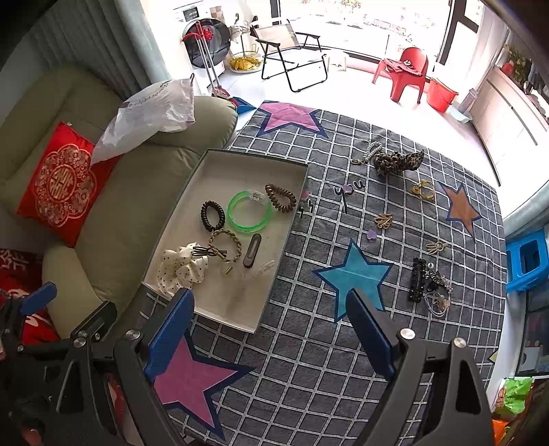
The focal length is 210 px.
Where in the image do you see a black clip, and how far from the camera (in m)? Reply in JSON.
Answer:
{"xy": [418, 280], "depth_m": 0.292}

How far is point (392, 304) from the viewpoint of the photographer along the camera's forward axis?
28.9 centimetres

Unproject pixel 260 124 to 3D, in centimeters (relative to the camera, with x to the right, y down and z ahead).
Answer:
(-2.1, -26.8, 46.6)

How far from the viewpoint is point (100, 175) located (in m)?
0.58

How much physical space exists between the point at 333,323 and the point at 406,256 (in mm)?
177

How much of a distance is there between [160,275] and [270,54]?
6.048 feet

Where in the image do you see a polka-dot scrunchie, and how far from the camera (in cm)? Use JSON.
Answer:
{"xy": [182, 268], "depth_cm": 30.9}

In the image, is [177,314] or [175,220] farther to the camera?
[175,220]

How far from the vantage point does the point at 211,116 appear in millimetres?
578

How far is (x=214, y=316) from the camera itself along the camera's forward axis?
0.30m

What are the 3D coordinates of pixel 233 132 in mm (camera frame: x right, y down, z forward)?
(-117, -339, 640)

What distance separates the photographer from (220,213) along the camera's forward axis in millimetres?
367

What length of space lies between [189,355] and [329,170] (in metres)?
0.42

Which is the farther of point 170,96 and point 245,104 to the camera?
point 245,104

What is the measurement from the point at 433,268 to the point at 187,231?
0.46 metres

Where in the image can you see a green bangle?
(249,213)

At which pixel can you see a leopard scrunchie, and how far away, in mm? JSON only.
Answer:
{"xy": [398, 161], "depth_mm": 341}

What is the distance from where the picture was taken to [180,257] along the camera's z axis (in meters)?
0.30

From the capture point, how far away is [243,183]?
0.40 metres

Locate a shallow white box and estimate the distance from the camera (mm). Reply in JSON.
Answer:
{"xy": [247, 165], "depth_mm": 398}

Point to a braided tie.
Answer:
(225,244)

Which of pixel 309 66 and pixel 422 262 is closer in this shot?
pixel 422 262

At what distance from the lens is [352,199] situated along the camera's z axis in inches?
14.45
